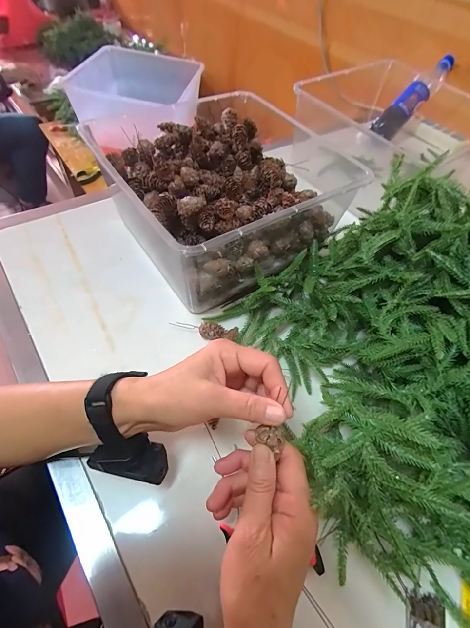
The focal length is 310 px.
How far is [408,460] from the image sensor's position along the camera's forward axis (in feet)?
0.879

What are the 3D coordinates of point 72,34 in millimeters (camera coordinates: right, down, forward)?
(-732, -1257, 1388)

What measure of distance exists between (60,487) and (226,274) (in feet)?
0.937

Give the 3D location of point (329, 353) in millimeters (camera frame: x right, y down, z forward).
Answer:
(117, 49, 380)

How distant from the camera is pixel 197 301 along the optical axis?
411mm

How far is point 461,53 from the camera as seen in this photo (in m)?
0.887

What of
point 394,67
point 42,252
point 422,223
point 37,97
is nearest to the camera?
point 422,223

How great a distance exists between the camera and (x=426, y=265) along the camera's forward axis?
0.374 metres

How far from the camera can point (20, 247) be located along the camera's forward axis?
47.0cm

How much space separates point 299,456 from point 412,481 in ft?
0.307

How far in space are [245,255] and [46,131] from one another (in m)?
1.180

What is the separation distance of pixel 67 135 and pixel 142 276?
1055 millimetres

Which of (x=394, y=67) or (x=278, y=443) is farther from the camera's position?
(x=394, y=67)

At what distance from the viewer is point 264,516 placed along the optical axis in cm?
20.9

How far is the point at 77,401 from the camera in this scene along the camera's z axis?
274 millimetres

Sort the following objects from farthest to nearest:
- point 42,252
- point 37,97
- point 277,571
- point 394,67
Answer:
point 37,97 > point 394,67 > point 42,252 > point 277,571

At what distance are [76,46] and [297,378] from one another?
1821 millimetres

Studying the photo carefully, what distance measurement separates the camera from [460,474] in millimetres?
285

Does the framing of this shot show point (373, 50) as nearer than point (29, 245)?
No

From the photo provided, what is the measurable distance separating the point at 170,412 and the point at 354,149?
738 mm

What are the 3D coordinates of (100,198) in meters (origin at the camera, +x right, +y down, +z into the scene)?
(-0.245, -0.210, 0.562)

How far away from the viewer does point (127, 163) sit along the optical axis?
1.420 ft
